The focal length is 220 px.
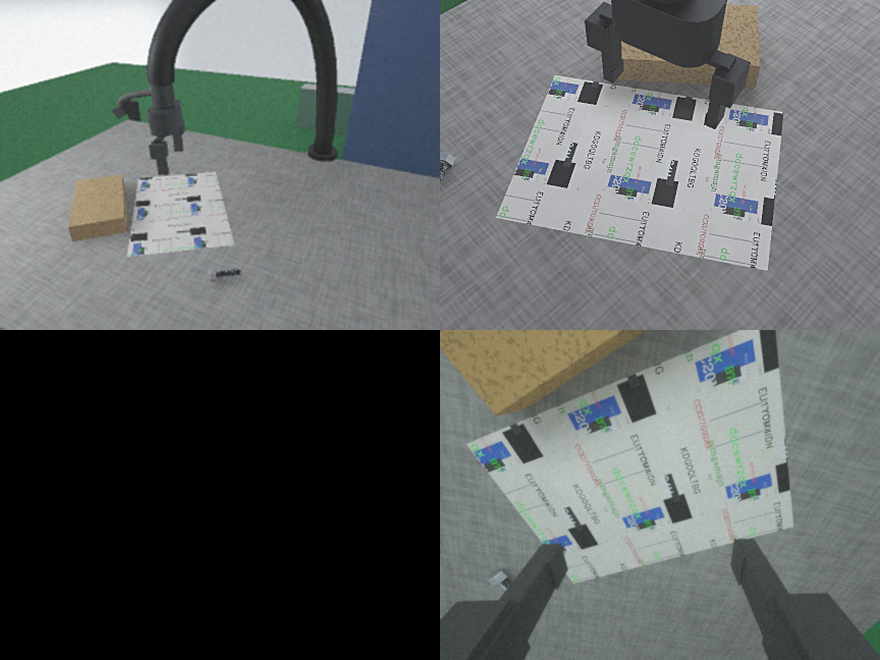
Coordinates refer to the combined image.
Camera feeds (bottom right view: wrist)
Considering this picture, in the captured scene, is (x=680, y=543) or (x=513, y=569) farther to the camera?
(x=513, y=569)

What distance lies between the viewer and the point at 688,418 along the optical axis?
20.4 centimetres

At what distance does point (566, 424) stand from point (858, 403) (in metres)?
0.267

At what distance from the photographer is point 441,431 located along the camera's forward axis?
0.698 feet

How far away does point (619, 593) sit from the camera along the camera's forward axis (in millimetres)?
319

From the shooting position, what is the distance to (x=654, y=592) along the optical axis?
317mm

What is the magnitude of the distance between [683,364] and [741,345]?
0.159 feet

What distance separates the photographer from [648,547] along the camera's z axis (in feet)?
0.911

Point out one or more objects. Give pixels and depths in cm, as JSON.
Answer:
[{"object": "bolt", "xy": [500, 578], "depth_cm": 28.5}]

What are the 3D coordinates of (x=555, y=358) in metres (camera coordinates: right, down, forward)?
(-0.071, -0.093, 0.150)

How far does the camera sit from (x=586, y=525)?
0.263 m

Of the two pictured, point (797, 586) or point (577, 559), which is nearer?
point (577, 559)

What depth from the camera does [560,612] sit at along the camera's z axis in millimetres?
340

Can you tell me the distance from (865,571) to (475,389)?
0.466 meters

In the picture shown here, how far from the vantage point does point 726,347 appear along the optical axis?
179 mm

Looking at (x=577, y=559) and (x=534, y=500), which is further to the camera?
(x=577, y=559)

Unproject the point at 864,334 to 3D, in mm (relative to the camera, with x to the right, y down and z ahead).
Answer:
(161, -127, 174)

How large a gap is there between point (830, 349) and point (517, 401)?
0.250 meters
